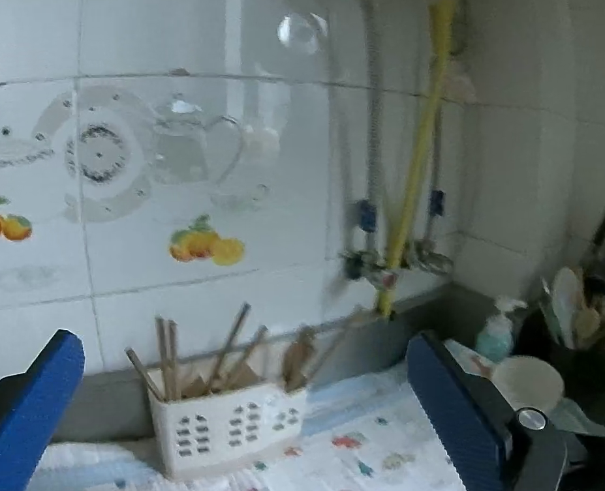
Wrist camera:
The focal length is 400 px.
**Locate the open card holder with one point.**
not in frame

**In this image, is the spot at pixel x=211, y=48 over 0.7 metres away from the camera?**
no

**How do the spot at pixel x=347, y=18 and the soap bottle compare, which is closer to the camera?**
spot at pixel x=347, y=18

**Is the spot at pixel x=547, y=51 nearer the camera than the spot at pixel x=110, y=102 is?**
no

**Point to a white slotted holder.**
x=235, y=424

